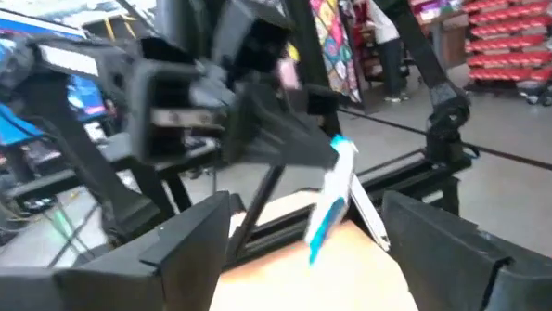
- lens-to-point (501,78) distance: 314.4 cm
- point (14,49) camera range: 38.1 cm
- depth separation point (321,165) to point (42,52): 17.8 cm
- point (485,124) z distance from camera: 265.1 cm
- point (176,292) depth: 6.5 cm
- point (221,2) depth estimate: 26.3 cm
